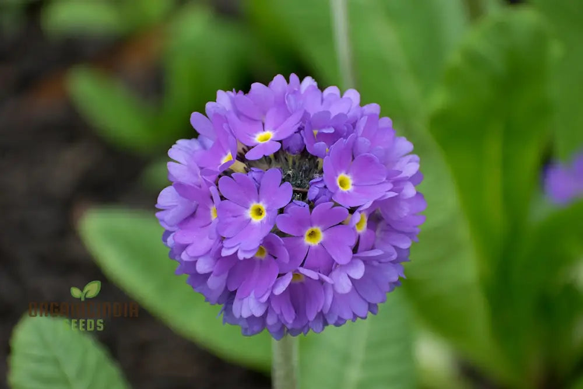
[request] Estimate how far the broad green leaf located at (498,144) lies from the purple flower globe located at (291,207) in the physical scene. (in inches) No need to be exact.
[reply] ~6 inches
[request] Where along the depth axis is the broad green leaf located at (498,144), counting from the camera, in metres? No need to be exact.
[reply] ~0.34 metres
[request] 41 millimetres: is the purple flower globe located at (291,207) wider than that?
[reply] yes
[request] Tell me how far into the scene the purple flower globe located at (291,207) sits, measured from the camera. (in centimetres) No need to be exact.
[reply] ~21 centimetres
